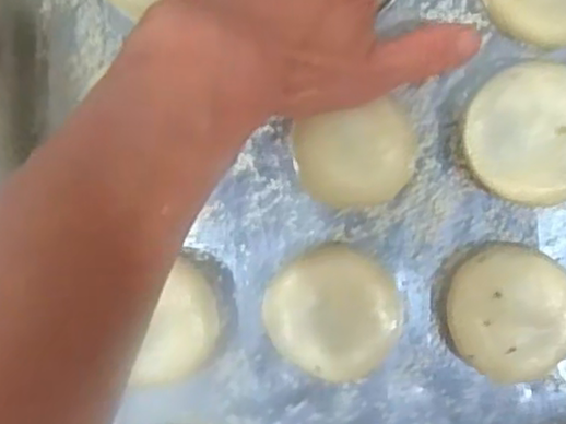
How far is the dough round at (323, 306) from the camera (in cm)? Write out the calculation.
Endpoints: (262, 314), (402, 314)
True size ~ 6.2 cm
Size in pixels = 402 - 262 = 140 px
Focal length ~ 760 px
Distance from the camera = focal length * true size / size in pixels = 760 * 6.2 / 140 = 33.7 cm
